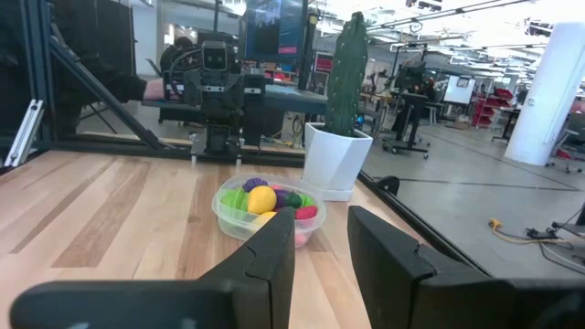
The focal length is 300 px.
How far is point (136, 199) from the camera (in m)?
0.499
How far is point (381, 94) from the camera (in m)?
5.194
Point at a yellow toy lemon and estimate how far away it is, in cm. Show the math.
Position in the image: (262, 196)
Opposite edges: (248, 200), (276, 200)
Span in the image = 276 - 248 = 28 px
Actual span ~ 4.2 cm
Distance = focal length * actual span / span in the image = 300 * 4.2 / 28 = 45.0 cm
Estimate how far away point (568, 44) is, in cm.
435.7
